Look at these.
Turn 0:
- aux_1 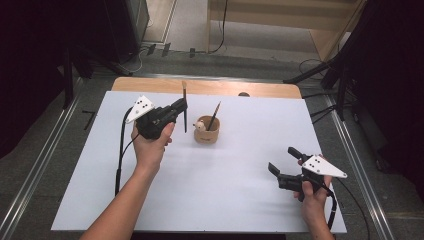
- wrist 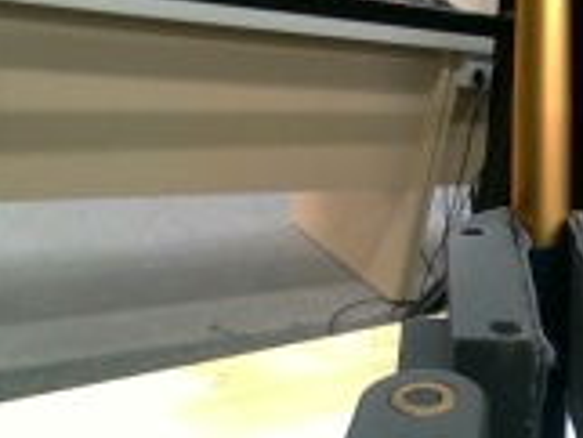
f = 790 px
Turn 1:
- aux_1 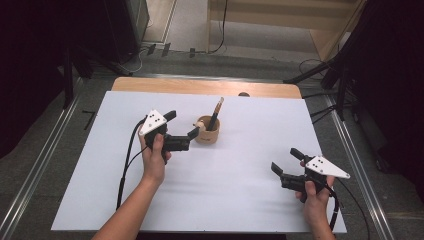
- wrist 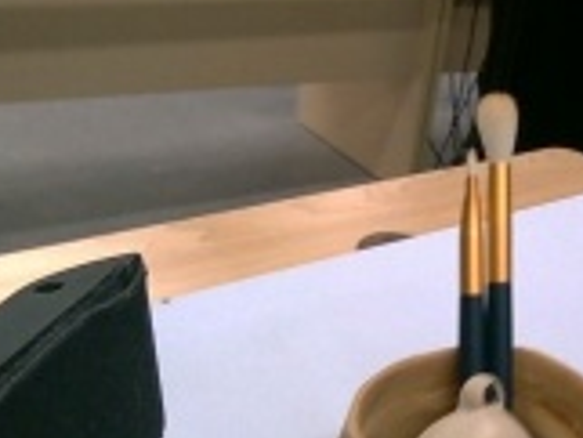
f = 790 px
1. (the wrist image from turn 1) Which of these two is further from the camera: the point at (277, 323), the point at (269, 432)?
The point at (277, 323).
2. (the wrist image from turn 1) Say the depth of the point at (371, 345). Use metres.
0.3 m.
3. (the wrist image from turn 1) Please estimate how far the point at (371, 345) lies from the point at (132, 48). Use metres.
1.3 m.
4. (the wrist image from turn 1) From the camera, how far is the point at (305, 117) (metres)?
2.5 m.
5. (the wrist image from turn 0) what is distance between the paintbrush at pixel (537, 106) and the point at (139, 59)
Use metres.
1.5 m.
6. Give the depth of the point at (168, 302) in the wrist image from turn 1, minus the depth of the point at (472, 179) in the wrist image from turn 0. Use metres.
-1.6 m.
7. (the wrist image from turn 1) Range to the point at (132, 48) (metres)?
1.6 m.
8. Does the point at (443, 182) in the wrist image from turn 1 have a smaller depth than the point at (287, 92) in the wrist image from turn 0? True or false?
True.
